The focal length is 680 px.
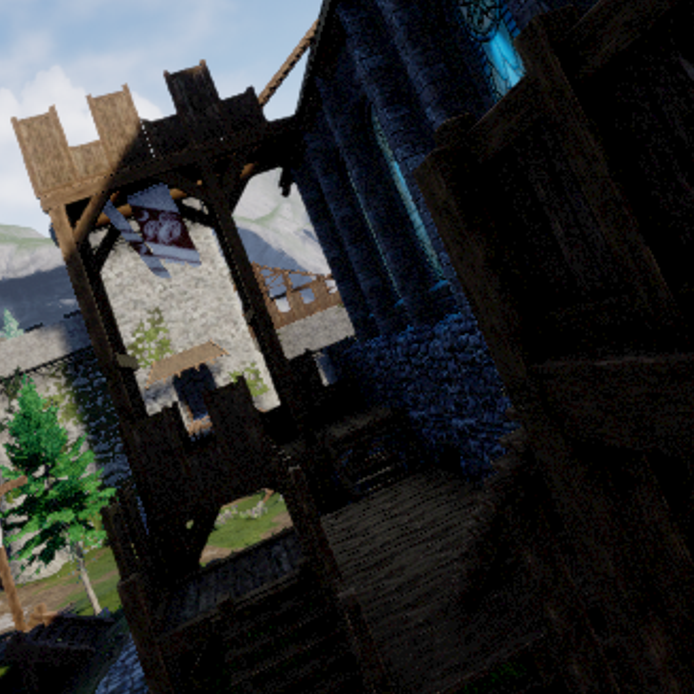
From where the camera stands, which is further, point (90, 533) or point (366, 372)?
point (90, 533)

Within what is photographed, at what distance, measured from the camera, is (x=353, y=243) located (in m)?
17.2

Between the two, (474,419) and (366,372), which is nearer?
(474,419)

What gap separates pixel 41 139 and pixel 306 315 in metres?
37.5

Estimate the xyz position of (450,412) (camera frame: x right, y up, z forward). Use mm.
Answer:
(1934, -1127, 13432)

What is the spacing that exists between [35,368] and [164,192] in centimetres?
3778

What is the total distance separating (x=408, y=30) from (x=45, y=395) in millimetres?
48148

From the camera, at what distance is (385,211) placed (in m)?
14.3

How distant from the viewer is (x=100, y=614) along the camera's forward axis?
98.9ft

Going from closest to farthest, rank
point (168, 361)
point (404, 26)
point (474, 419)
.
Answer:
point (404, 26) < point (474, 419) < point (168, 361)

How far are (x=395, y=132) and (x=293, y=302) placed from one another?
42259 mm

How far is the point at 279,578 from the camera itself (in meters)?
12.4

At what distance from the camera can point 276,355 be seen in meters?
17.0

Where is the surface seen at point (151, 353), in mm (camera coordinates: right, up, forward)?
(-14151, -168, 49261)

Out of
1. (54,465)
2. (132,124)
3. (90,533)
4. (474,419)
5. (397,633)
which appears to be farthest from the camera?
(54,465)

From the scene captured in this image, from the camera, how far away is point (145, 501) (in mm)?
16237

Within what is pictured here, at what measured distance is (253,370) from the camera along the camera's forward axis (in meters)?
50.6

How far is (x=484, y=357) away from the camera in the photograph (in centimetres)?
1125

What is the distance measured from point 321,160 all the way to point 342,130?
3007mm

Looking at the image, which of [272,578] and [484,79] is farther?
[272,578]

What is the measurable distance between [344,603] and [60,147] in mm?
13747

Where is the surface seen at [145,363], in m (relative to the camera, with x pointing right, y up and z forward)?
(-14.55, -0.91, 49.17)

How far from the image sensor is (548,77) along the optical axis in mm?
2126
